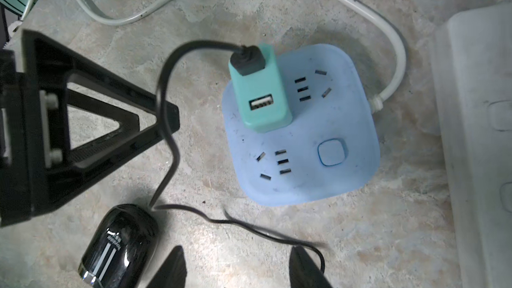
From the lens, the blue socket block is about 15 cm away.
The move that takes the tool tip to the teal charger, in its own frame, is 1 cm to the right, 5 cm up and 5 cm forward.
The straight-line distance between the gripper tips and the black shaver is 14 cm.
